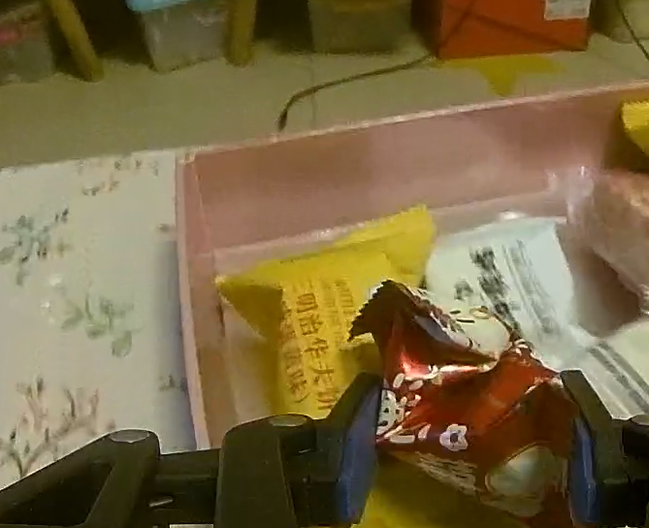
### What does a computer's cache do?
It keeps frequently used data close at hand so it can be reached faster.

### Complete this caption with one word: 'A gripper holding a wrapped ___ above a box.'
Snack

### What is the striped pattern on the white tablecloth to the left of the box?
The tablecloth isn't striped; it has a pattern of flowers and leaves.

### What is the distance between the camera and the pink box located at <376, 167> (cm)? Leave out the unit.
26.8

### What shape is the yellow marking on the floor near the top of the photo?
A star

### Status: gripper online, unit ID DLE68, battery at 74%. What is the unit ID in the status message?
DLE68

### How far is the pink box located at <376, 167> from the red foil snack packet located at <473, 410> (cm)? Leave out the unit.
15.4

